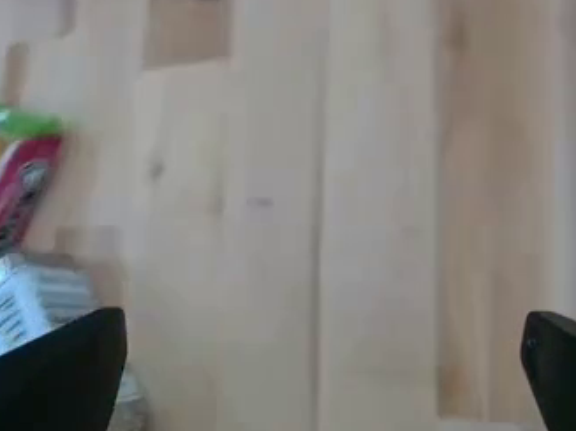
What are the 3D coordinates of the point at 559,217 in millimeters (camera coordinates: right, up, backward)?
(93, -1, -198)

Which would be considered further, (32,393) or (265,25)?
(265,25)

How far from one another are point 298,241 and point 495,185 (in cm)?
7.6

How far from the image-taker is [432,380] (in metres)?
0.201

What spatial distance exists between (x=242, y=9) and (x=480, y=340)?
0.171 m

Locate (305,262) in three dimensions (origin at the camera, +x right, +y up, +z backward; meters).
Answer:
(0.007, -0.019, -0.226)

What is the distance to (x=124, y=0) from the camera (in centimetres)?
28.2

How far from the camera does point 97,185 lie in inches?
10.52

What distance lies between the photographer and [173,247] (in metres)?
0.248

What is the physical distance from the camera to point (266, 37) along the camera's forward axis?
0.250m

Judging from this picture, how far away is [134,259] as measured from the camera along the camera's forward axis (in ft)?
0.831

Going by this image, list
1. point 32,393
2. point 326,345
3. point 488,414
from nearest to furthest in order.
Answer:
1. point 32,393
2. point 488,414
3. point 326,345

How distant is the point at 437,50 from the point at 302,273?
10.1 cm

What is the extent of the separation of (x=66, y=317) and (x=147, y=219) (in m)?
0.056

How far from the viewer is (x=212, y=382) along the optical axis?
0.754 feet

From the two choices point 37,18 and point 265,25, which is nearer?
point 265,25

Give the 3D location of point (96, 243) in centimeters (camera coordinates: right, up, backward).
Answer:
(-8.9, -1.3, -26.2)

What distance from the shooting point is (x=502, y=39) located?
21.5 centimetres

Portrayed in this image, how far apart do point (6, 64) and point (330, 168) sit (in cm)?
19.2

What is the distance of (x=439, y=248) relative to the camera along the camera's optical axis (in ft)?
0.686

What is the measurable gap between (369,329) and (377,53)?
0.109m

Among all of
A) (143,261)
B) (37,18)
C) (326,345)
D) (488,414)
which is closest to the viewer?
(488,414)

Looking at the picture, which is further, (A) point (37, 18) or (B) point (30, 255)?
(A) point (37, 18)
